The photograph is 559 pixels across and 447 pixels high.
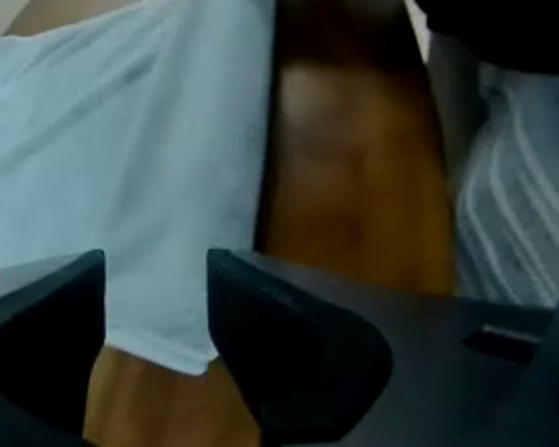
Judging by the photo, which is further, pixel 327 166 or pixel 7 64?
pixel 7 64

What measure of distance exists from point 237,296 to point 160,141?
0.139 metres

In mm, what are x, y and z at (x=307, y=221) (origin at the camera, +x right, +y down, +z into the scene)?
(14, -1, 176)

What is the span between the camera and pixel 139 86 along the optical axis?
0.705 ft

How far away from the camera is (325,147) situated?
18.7 cm

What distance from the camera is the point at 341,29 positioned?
0.210m

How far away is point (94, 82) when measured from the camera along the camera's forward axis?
0.224 metres

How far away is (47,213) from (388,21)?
0.295 m

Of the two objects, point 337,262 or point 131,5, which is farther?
point 131,5

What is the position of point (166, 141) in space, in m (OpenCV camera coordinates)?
(-0.072, -0.051, 0.188)

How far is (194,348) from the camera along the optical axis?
0.162 metres

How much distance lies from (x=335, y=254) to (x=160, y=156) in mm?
119

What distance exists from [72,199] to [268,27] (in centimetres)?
19.9

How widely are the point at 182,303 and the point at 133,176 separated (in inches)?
3.40

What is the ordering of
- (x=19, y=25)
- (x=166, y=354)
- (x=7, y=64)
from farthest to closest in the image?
(x=19, y=25)
(x=7, y=64)
(x=166, y=354)

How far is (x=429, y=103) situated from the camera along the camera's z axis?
18.6 centimetres

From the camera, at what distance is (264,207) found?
181mm

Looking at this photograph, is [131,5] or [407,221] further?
[131,5]

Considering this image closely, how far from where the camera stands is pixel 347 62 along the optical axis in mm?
201

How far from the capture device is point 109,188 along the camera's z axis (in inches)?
7.52

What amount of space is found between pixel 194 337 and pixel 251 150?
0.355 ft

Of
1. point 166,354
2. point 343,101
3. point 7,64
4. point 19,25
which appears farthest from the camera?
point 19,25

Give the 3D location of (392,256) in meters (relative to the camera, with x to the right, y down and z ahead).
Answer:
(0.055, 0.017, 0.167)
